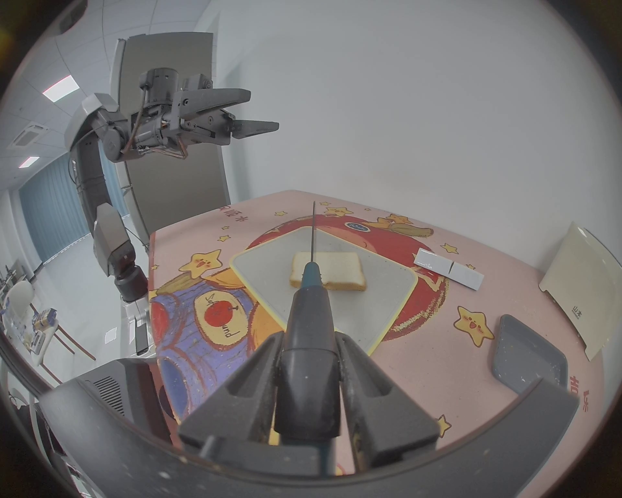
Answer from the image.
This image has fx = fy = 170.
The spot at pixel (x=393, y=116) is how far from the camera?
It's 32.5 centimetres away.
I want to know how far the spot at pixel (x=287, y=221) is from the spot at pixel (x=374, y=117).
Around 36.3 centimetres, point to point.
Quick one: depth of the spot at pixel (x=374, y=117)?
Roughly 35.9 centimetres.
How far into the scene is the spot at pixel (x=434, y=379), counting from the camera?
I'd say 10.2 centimetres.
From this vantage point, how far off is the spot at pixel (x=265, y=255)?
About 26.9 centimetres.
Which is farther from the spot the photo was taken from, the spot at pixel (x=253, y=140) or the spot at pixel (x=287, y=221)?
That's the spot at pixel (x=253, y=140).
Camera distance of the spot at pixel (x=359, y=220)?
About 39.2 centimetres from the camera.
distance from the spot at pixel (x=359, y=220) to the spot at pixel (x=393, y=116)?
The distance is about 28.8 centimetres.
